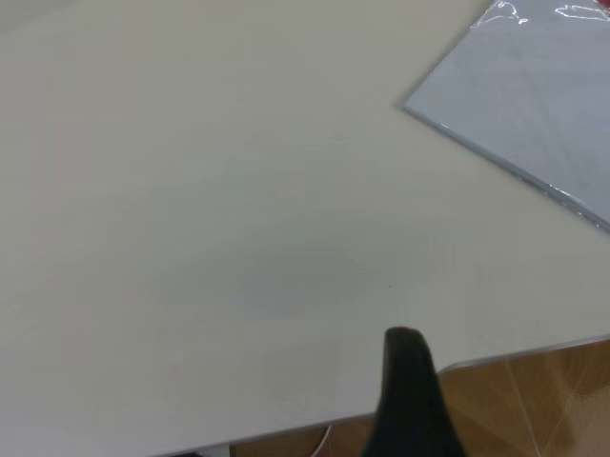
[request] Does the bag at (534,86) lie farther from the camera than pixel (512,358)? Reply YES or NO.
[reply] YES
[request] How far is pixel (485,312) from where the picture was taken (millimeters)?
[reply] 484
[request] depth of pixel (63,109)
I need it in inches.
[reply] 23.1
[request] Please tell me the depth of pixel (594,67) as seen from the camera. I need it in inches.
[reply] 22.8
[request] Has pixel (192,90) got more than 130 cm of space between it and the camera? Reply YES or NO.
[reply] NO
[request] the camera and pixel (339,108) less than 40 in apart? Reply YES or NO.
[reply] YES
